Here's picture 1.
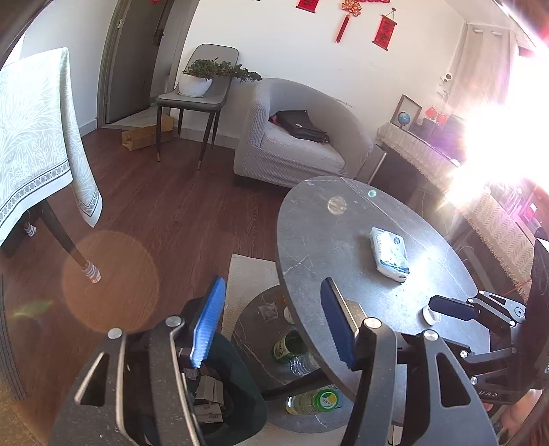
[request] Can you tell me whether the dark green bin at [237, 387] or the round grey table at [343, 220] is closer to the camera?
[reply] The round grey table
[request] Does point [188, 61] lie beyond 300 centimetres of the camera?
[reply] No
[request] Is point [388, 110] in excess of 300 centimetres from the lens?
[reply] No
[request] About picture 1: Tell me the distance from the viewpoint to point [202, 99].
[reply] 104.2 centimetres
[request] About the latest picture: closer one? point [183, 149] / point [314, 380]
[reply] Point [314, 380]
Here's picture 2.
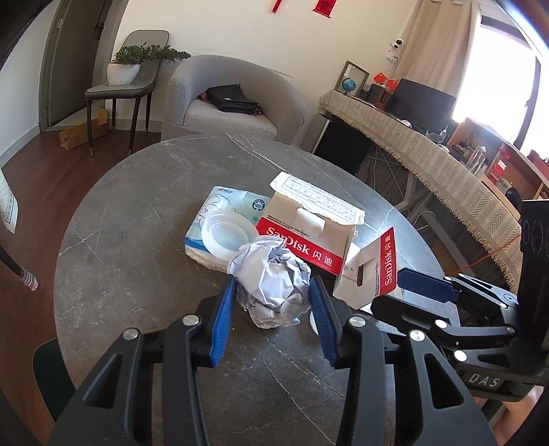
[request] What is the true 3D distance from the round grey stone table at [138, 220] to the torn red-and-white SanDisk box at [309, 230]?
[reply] 14.1 centimetres
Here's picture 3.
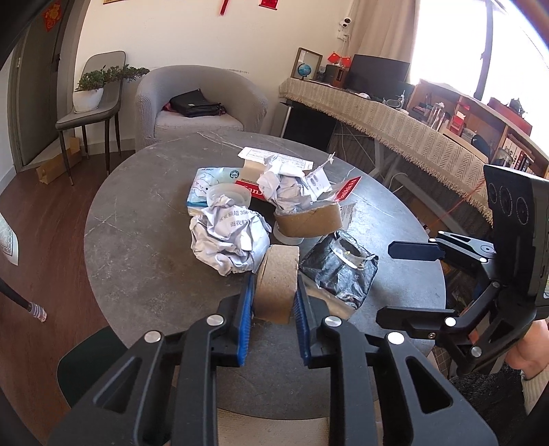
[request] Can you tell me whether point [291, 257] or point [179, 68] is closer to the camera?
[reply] Point [291, 257]
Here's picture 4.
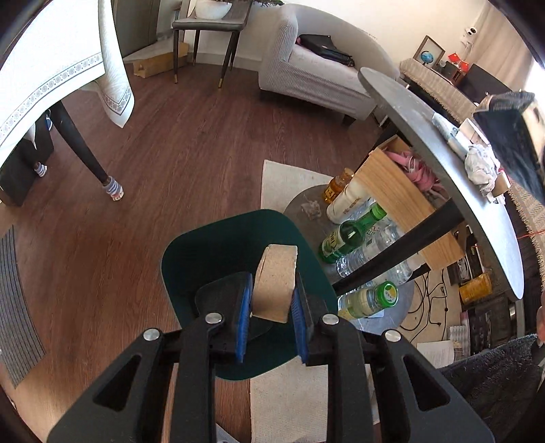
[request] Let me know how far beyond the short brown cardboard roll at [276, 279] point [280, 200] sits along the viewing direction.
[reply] 62.3 centimetres
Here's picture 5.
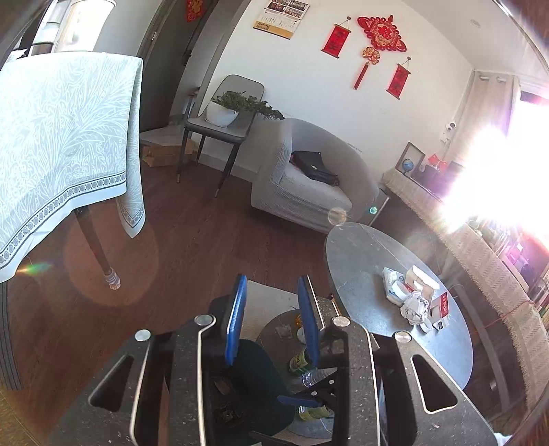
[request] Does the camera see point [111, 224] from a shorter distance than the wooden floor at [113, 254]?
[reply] No
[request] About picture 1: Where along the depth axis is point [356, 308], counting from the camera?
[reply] 9.0 centimetres
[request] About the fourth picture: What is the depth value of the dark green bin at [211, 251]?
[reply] 38.8 centimetres
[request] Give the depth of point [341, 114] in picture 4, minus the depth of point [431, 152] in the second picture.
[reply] 60.5 centimetres
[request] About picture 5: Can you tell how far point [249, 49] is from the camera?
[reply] 121.0 centimetres
